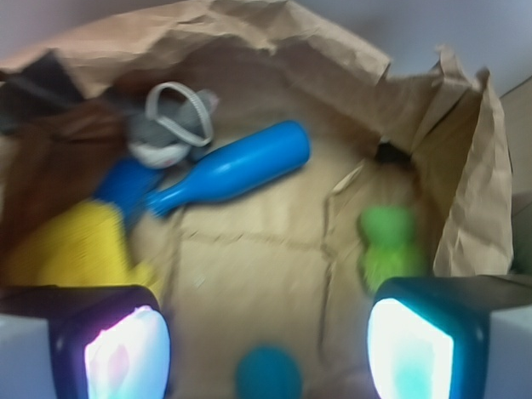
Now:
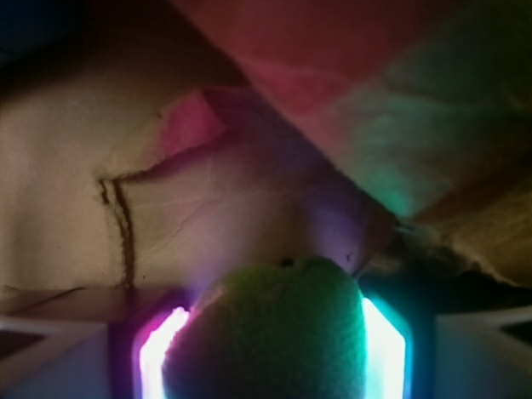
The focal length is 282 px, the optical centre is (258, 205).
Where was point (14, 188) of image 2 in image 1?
[287, 208]
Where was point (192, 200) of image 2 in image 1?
[342, 200]
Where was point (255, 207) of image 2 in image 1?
[359, 199]
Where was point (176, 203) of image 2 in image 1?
[338, 202]
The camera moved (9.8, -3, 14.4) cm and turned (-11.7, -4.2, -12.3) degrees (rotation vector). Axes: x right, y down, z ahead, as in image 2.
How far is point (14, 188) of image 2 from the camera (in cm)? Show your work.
Same point in image 1: (287, 208)
Lens distortion: too large to triangulate
Depth by eye ~ 6.2 cm
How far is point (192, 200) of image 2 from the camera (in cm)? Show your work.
Same point in image 1: (342, 200)
Lens distortion: small
Without the rotation = (342, 200) rotated by (11.7, 4.2, 12.3) degrees = (372, 162)
Shift in x = 372 - 192 = 180 px
Pixels from centre = 372 - 258 = 114 px
Depth = (focal length * move right - pixels from centre * move ahead) / shift = (282 * 9.8 - 114 * 14.4) / 180 = (2763.6 - 1641.6) / 180 = 1122 / 180 = 6.2 cm
